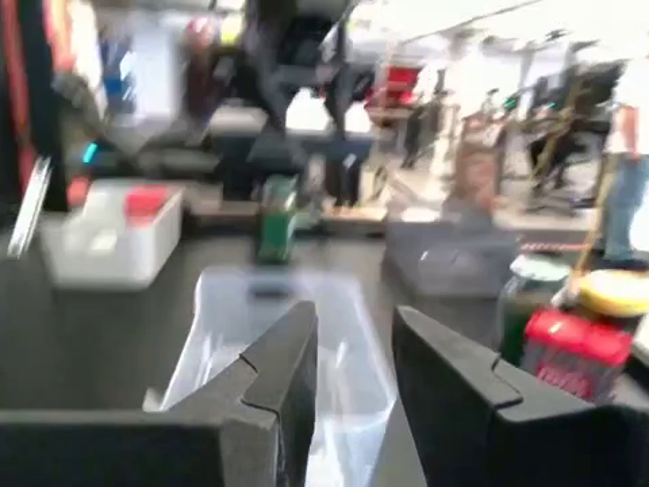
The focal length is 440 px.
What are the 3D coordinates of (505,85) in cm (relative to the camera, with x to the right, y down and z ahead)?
(155.2, -135.6, 381.7)

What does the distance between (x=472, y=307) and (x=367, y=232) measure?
0.30m

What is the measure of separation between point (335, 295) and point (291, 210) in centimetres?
27.6

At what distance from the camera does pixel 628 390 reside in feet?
1.36

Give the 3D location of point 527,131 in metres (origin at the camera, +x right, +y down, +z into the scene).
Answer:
(1.757, -0.964, 3.837)

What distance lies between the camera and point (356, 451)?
9.30 inches

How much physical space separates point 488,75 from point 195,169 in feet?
11.47

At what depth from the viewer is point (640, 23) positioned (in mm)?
3416

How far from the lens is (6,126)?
2.46 metres

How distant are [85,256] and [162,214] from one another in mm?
110

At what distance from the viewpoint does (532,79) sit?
3.74 m

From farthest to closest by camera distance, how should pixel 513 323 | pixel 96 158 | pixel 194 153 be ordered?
pixel 194 153, pixel 96 158, pixel 513 323

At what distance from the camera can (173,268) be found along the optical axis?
1.985ft

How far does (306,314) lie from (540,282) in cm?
34.0

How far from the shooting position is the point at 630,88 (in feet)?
8.54

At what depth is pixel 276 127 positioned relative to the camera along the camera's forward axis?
42.0cm

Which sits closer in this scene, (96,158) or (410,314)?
(410,314)

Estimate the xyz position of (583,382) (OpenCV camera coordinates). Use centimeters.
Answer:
(19.1, 10.2, 32.7)

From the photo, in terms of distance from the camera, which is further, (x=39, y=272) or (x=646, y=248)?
(x=646, y=248)

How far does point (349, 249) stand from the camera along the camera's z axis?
73.0 cm

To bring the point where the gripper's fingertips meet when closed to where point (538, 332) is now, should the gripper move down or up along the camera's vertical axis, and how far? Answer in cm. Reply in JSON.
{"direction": "down", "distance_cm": 4.9}

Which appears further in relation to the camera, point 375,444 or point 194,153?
point 194,153

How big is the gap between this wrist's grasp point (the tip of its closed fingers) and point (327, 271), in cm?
52.6

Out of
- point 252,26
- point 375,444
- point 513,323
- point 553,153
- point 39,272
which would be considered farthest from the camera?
point 553,153

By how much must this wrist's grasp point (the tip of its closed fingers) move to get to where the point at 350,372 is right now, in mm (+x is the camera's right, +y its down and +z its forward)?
(14, 89, 258)

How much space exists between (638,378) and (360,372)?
30.0 cm

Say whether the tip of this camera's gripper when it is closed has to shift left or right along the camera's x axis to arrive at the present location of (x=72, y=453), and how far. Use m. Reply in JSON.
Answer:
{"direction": "left", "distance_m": 0.029}
